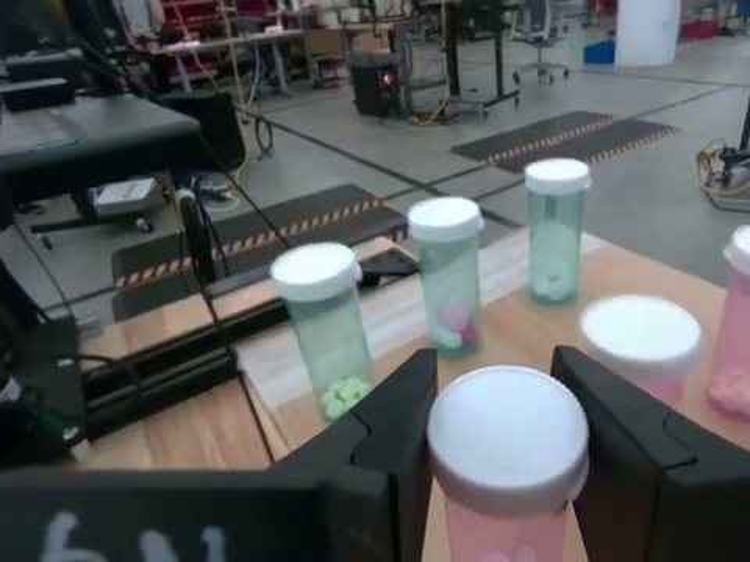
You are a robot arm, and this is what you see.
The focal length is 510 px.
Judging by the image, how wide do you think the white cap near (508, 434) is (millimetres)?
24 mm.
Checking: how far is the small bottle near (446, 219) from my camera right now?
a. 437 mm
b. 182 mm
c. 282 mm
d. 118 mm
b.
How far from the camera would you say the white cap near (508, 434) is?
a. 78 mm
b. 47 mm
a.
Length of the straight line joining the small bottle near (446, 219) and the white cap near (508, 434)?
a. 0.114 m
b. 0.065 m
a.
